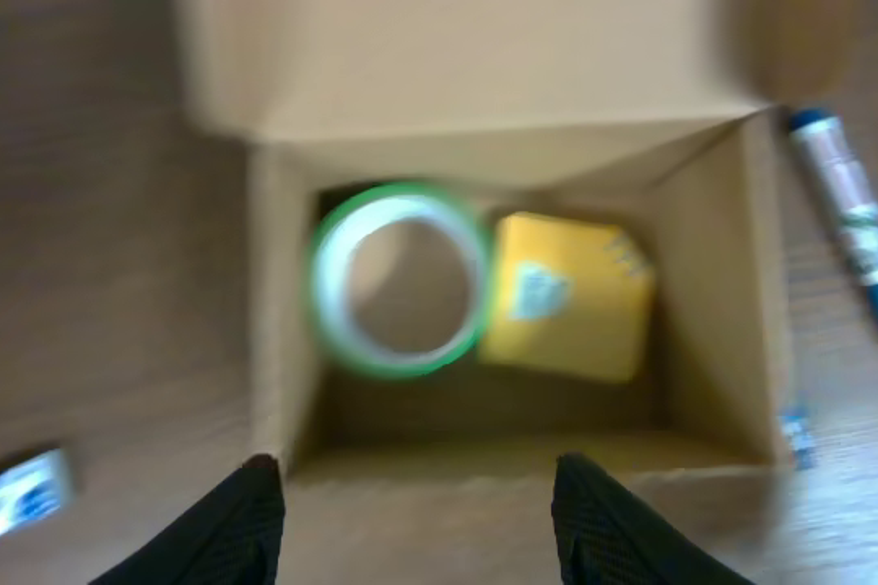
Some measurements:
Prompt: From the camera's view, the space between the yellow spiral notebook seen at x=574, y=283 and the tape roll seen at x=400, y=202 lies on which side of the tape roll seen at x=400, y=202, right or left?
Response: right

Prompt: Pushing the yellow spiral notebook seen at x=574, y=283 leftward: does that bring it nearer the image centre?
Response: yes

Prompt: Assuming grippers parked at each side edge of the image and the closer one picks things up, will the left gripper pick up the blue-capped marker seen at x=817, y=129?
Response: no

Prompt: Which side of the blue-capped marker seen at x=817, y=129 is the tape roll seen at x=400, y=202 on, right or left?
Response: left

